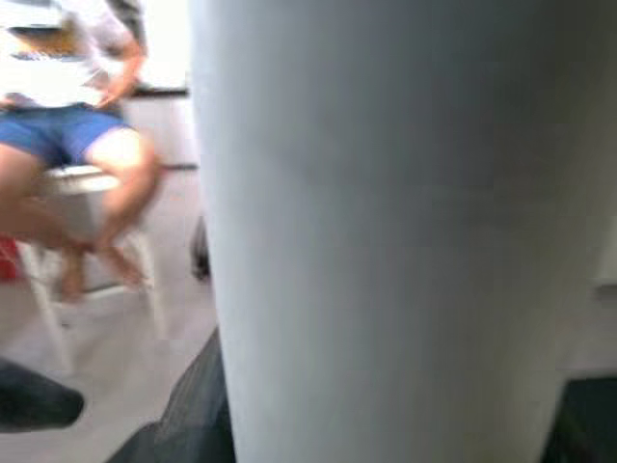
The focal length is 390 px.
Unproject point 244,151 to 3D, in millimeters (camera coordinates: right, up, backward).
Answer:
(-7, 8, -40)

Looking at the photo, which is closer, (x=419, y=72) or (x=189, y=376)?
(x=419, y=72)

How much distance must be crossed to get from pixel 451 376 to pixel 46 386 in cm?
15.8

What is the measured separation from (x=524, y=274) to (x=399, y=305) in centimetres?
1.4

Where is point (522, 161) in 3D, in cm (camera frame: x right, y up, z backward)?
(2.0, 0.6, -3.6)

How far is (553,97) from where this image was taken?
0.034m

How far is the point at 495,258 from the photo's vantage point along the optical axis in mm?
40

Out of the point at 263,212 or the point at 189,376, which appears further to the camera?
the point at 189,376

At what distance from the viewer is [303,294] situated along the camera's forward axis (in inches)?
1.71

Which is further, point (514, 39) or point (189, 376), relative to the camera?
point (189, 376)

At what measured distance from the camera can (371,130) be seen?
0.114 feet

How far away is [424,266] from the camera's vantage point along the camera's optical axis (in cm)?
4.0

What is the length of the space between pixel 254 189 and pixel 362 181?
12 mm

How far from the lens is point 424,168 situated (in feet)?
0.117

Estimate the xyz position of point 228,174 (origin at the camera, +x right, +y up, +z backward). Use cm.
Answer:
(-0.9, 0.6, -4.2)

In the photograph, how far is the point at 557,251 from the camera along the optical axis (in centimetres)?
4.1

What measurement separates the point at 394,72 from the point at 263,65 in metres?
0.012

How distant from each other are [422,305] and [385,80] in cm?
2.3

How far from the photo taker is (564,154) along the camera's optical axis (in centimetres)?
3.6

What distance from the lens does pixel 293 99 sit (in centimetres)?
3.5
